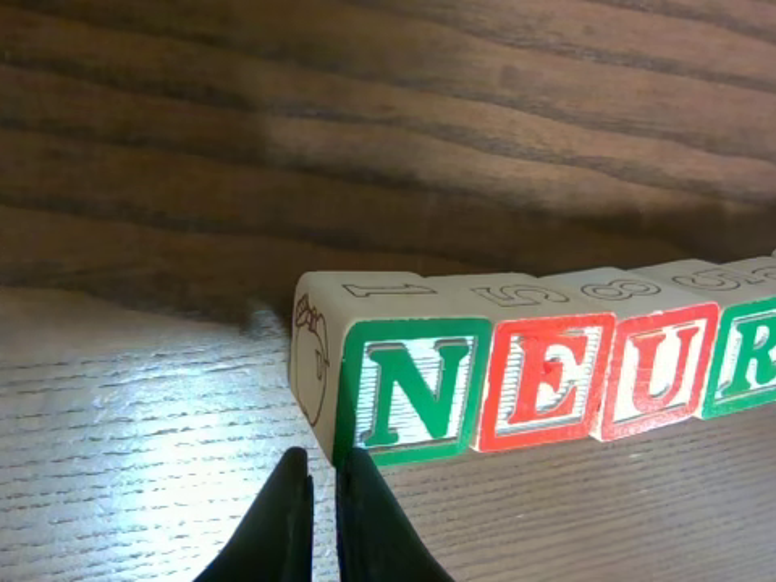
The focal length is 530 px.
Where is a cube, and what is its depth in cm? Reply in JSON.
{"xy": [763, 306], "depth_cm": 12.0}
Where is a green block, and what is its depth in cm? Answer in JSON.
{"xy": [411, 377], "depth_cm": 9.5}
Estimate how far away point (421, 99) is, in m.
0.111
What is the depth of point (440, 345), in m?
0.095
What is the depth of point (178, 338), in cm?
11.1
